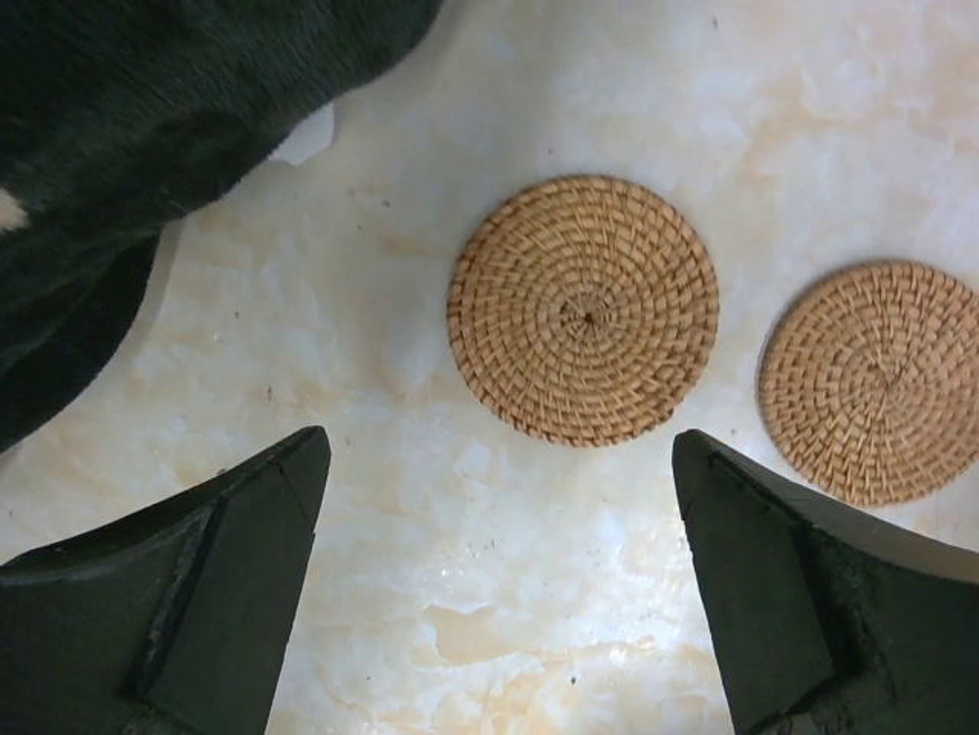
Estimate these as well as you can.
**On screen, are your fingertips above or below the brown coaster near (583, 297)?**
Below.

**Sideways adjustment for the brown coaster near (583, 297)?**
Right: 3.2 centimeters.

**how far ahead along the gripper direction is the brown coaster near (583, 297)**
9.1 centimeters.

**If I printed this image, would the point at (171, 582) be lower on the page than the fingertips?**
Yes.

